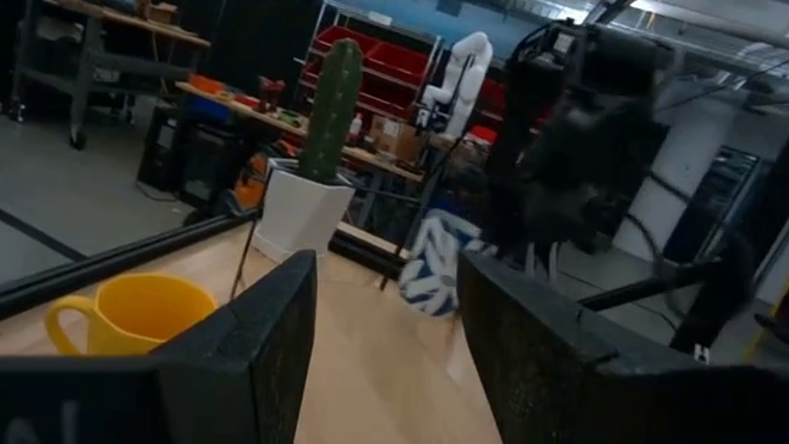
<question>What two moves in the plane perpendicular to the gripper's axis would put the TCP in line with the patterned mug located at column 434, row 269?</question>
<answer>8.2 cm to the right; 20.2 cm down</answer>
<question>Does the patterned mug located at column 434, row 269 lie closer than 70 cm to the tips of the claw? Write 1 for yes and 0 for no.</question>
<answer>1</answer>
